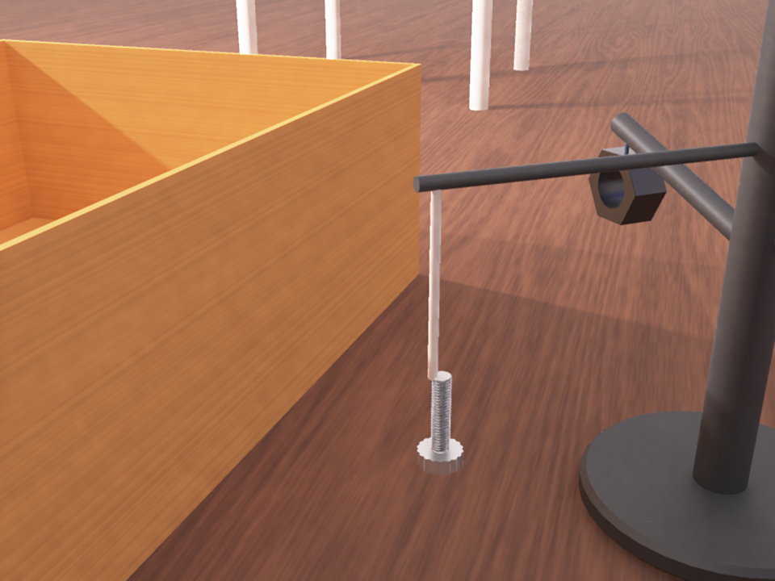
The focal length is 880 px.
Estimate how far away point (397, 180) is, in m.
0.647
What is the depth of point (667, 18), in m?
2.466
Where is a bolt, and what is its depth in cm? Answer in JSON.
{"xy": [440, 445], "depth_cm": 36.0}
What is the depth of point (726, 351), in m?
0.402
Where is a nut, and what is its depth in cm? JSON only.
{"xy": [637, 192], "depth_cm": 47.0}
